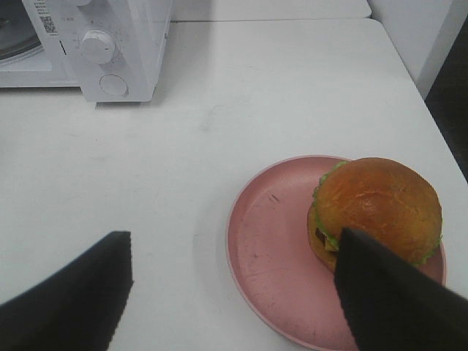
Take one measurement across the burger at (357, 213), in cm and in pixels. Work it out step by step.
True size ≈ 11.9 cm
Edges: (308, 216), (441, 209)
Apparent size = √((441 − 308)² + (216 − 209)²) = 133 px
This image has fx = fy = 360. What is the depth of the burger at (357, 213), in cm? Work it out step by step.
Depth = focal length × true size / apparent size = 360 × 11.9 / 133 = 32.2 cm
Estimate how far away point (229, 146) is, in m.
0.48
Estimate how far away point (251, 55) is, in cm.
61.6
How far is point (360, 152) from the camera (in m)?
0.47
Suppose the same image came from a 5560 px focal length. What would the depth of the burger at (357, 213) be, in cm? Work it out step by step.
Depth = focal length × true size / apparent size = 5560 × 11.9 / 133 = 497.5 cm
